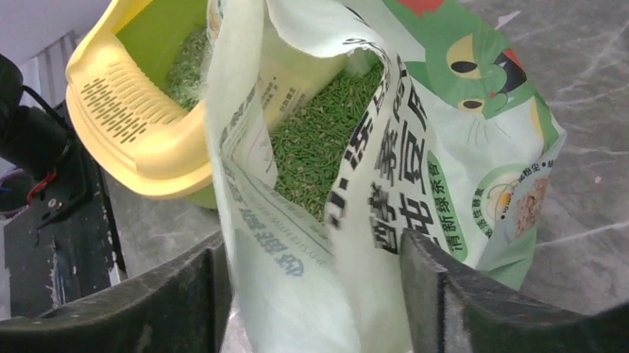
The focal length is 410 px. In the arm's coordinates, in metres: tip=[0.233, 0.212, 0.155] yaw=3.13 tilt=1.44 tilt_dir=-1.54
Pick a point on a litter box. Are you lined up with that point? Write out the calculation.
Litter box: pixel (143, 137)
Spot straight below the gripper: (398, 331)
Offset right in the image ~ -0.167 m
Offset up in the image ~ 0.134 m
Image right, in the arm's axes = (cos(yaw), sin(yaw)) = (cos(3.13), sin(3.13)) = (-1.000, 0.012)
Image up, in the arm's axes = (-sin(yaw), cos(yaw)) = (-0.012, -1.000)
Move = offset right * image right + offset up * image up = -0.167 * (-1.000, 0.012) + 0.134 * (-0.012, -1.000) = (0.165, -0.136) m
Target = tip + move = (0.233, 0.212) + (0.165, -0.136) = (0.398, 0.076) m
Distance to move = sqrt(0.165**2 + (-0.136)**2) = 0.214 m
Lined up (within 0.02 m)? 0.214 >= 0.02, so no
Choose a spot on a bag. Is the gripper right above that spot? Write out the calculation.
Bag: pixel (456, 141)
Spot straight below the gripper: (398, 331)
Offset right in the image ~ 0.055 m
Offset up in the image ~ 0.062 m
Image right, in the arm's axes = (cos(yaw), sin(yaw)) = (cos(3.13), sin(3.13)) = (-1.000, 0.012)
Image up, in the arm's axes = (-sin(yaw), cos(yaw)) = (-0.012, -1.000)
Move = offset right * image right + offset up * image up = 0.055 * (-1.000, 0.012) + 0.062 * (-0.012, -1.000) = (-0.056, -0.061) m
Target = tip + move = (0.233, 0.212) + (-0.056, -0.061) = (0.177, 0.151) m
Distance to move = sqrt((-0.056)**2 + (-0.061)**2) = 0.083 m
Lined up (within 0.02 m)? 0.083 >= 0.02, so no
